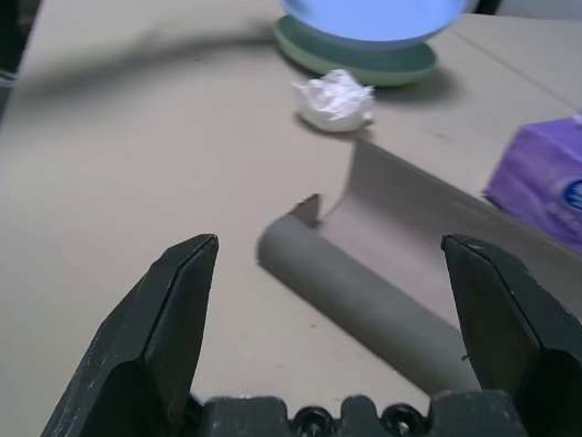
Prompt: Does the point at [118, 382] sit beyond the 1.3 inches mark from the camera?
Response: yes

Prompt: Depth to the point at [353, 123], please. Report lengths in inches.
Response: 14.1 inches

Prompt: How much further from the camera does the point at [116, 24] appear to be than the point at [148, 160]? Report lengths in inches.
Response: 6.9 inches

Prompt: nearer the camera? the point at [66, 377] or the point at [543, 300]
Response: the point at [543, 300]

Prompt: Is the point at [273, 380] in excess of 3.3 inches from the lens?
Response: yes

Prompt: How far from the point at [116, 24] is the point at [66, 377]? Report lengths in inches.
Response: 16.5 inches

